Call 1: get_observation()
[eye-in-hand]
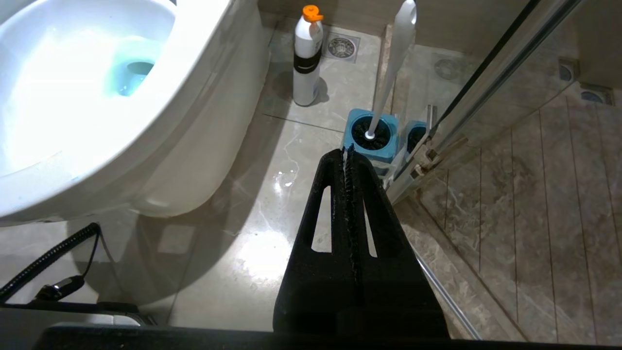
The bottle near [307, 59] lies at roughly 67.5cm from the camera.
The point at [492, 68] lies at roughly 29.0cm from the camera.
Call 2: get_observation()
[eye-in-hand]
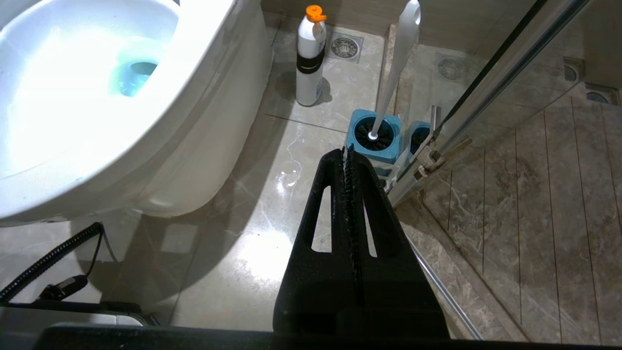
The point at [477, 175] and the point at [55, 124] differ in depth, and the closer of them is the point at [55, 124].
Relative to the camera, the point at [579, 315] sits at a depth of 65.7cm.
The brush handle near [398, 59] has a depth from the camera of 42.9cm.
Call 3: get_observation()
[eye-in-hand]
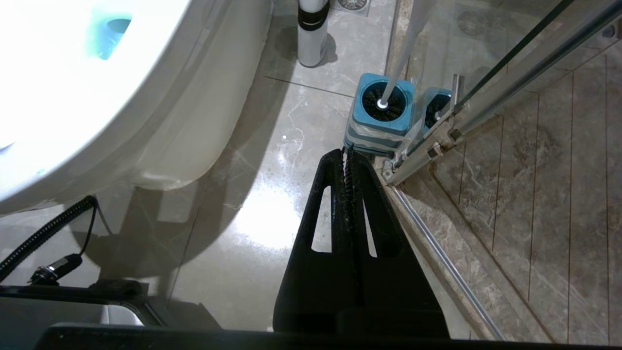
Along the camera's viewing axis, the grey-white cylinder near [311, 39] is 65.5cm out.
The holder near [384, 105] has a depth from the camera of 55.8cm.
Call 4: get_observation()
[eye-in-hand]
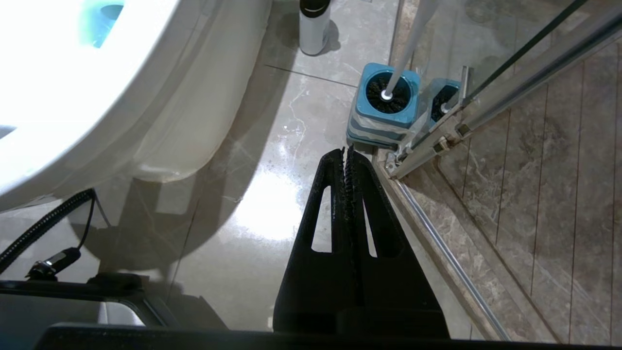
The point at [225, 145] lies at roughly 67.9cm from the camera.
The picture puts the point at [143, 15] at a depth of 29.1cm.
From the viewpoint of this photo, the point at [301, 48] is 72.5cm away.
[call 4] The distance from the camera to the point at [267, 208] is 65.7cm.
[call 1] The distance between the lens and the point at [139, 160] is 36.9cm.
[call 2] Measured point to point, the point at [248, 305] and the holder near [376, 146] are 41.5cm apart.
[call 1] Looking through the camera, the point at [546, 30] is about 23.0cm away.
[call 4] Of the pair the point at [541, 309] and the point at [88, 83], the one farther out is the point at [541, 309].
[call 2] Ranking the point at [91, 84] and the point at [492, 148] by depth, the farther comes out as the point at [492, 148].
